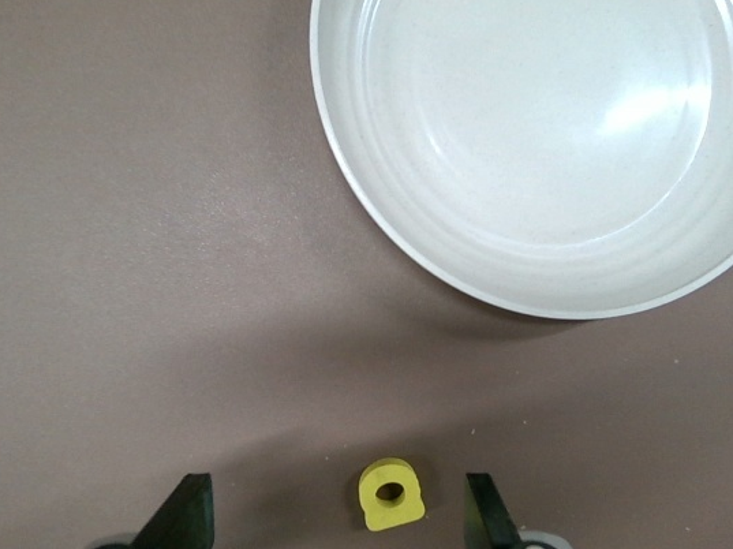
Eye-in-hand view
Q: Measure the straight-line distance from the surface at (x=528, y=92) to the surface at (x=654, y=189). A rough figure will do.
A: about 0.07 m
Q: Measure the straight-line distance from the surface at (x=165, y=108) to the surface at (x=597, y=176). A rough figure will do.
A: about 0.18 m
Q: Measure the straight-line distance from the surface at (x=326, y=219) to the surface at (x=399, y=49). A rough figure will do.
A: about 0.07 m
